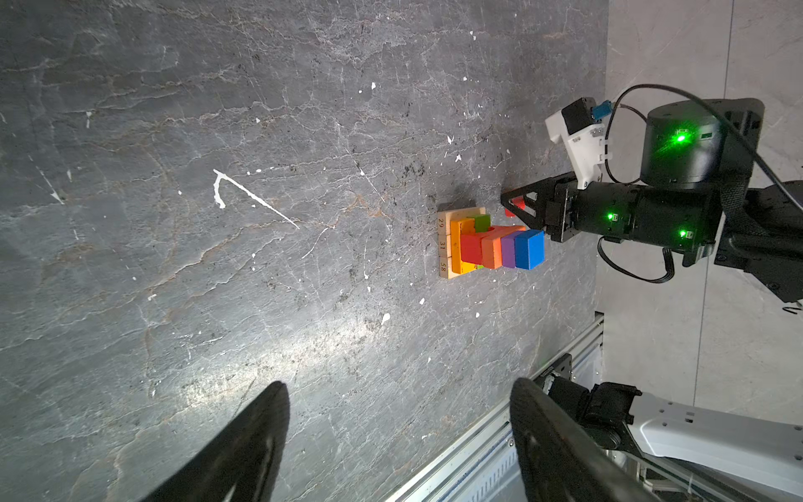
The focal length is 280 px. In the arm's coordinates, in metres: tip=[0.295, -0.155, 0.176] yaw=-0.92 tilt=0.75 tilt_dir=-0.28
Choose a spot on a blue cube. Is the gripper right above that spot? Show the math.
Blue cube: at (529, 248)
Going straight down, the gripper lands at: (273, 298)
Gap right in the picture ≈ 0.204 m
Gap up in the picture ≈ 0.035 m
Picture right, in the arm's axes = (cos(yaw), sin(yaw)) = (cos(-0.92), sin(-0.92)) = (0.606, -0.796)
Picture up, in the arm's axes = (-sin(yaw), cos(yaw)) = (0.796, 0.606)
Move = gap right × picture right + gap up × picture up = 0.204 × (0.606, -0.796) + 0.035 × (0.796, 0.606) = (0.151, -0.141) m
Goal = tip + move = (0.295, -0.155) + (0.151, -0.141) = (0.446, -0.296) m
Distance to move = √(0.151² + (-0.141)²) = 0.207 m
Lined up (within 0.02 m)? 0.207 ≥ 0.02, so no
